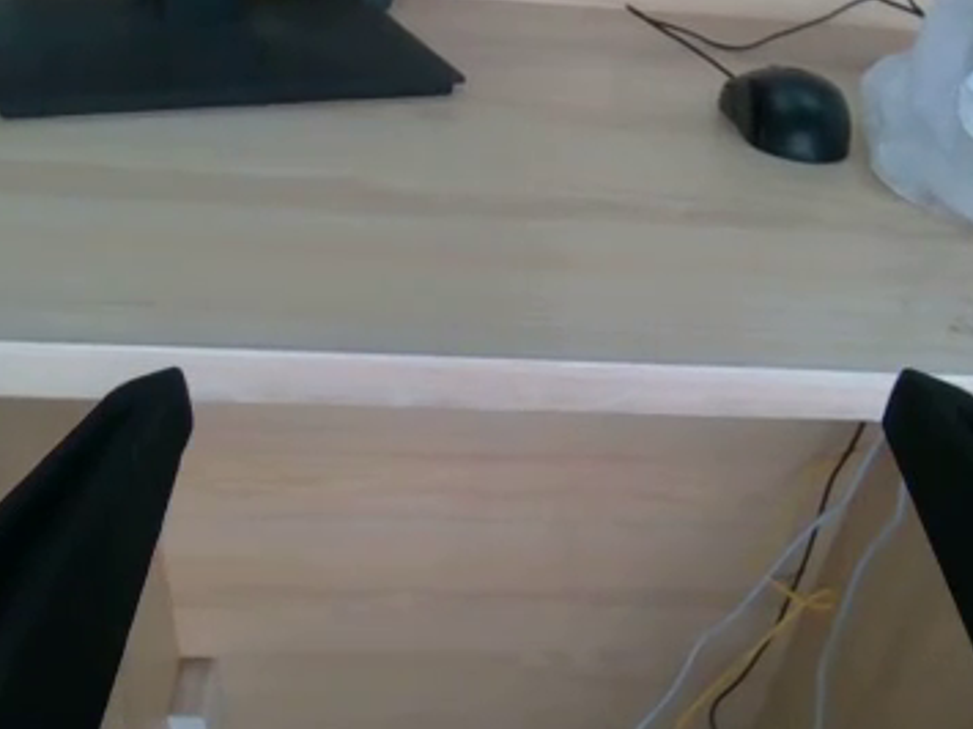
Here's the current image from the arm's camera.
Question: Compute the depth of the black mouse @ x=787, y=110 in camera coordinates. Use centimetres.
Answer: Roughly 42.9cm from the viewpoint.

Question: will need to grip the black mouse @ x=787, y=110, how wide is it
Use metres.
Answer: That'd be about 0.067m.

